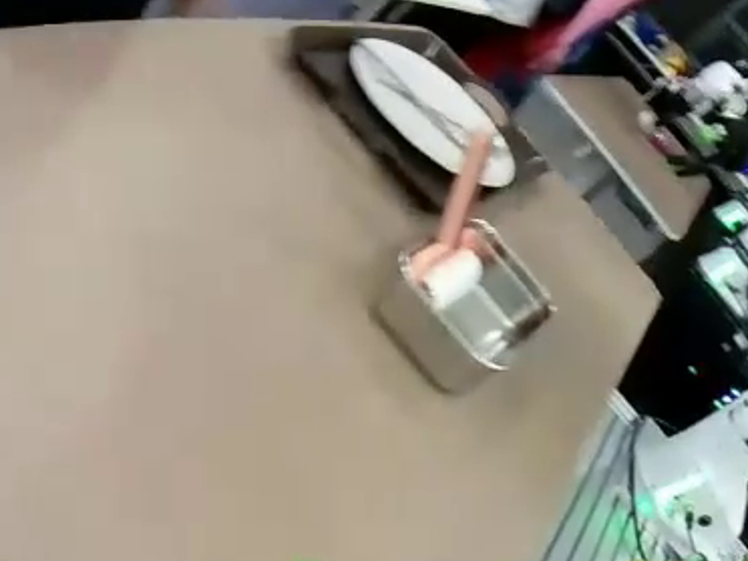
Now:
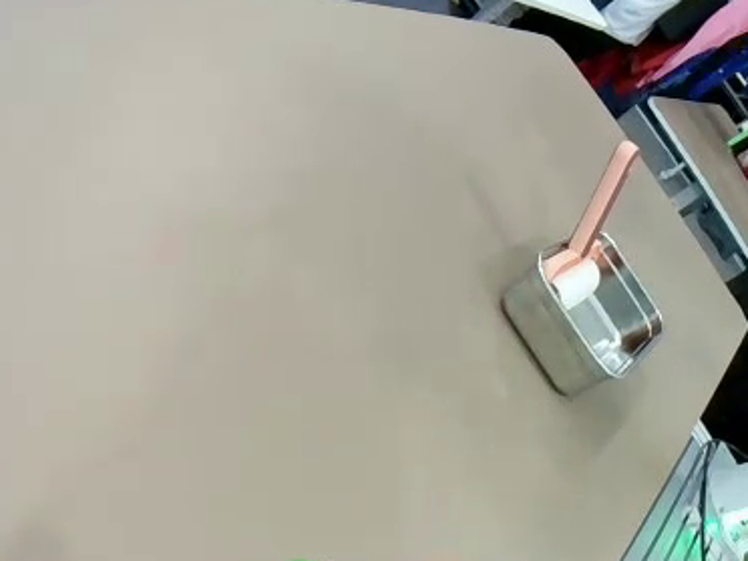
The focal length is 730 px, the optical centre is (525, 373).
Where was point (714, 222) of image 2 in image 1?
[630, 195]
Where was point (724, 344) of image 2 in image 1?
[633, 319]
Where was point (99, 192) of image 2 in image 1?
out of view
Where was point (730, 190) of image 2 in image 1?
[639, 161]
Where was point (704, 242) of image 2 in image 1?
[613, 216]
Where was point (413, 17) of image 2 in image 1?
[271, 25]
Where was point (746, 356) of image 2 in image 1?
[669, 326]
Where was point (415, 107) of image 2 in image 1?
[273, 117]
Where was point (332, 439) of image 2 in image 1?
[193, 472]
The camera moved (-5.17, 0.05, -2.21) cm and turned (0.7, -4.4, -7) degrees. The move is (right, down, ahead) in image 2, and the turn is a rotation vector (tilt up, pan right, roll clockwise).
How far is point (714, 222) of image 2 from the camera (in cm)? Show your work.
Match in image 1: (630, 195)
Lens distortion: small
Without the rotation = (630, 195) rotated by (-0.7, 4.4, 7) degrees = (708, 219)
Shift in x = 708 - 714 = -6 px, too small to triangulate
Estimated depth ≈ 202.1 cm
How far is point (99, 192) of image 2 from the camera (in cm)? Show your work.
Match in image 1: out of view, so can't triangulate
Estimated depth ≈ 36.1 cm
